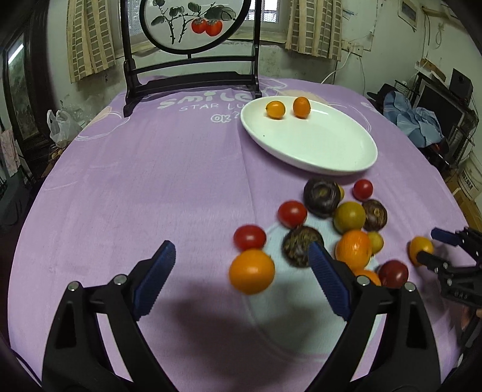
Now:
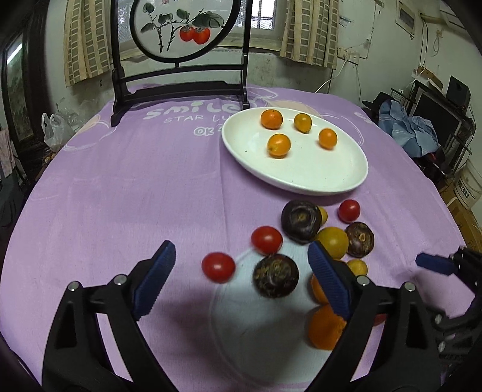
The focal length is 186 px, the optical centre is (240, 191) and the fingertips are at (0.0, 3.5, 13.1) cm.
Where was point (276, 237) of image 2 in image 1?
[301, 210]
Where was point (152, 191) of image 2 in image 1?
[175, 174]
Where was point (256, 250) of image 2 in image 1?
[283, 223]
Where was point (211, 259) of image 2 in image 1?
[243, 231]
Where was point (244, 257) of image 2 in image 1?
[271, 230]
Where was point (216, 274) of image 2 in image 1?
[249, 245]
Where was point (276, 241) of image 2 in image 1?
[302, 213]
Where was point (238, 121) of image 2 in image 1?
[255, 107]
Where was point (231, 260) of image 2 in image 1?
[262, 231]
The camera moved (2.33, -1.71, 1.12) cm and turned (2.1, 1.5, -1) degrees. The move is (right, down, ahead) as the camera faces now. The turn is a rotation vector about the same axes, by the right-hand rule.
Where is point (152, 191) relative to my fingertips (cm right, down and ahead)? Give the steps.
Same point in image 1: (175, 174)
Lens distortion: too large to triangulate
Estimated depth ≈ 22.4 cm
Right of the camera ≈ -11.5 cm
Down from the camera ≈ 0.0 cm
From the fingertips = (right, down, depth) − fingertips = (-11.5, 0.0, 22.4) − (0.0, 3.5, 13.1) = (-11.5, -3.5, 9.3) cm
Between the fingers? no
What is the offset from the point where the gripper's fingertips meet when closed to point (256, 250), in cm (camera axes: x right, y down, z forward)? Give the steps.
Same point in image 1: (283, 223)
Lens distortion: small
Without the rotation = (283, 223) rotated by (-2.1, -1.5, 1) degrees = (278, 231)
Shift in x = 278 − 256 = 22 px
Pixels from centre = 278 − 240 = 38 px
Depth = (focal length × move right − pixels from centre × move ahead) / shift = (186 × 2.33 − 38 × 1.12) / 22 = (433.38 − 42.56) / 22 = 390.82 / 22 = 17.8 cm
Right of the camera ≈ 1.6 cm
Down from the camera ≈ 5.8 cm
From the fingertips = (right, down, depth) − fingertips = (1.6, 5.8, 17.8) − (0.0, 3.5, 13.1) = (1.6, 2.3, 4.7) cm
Between the fingers? no
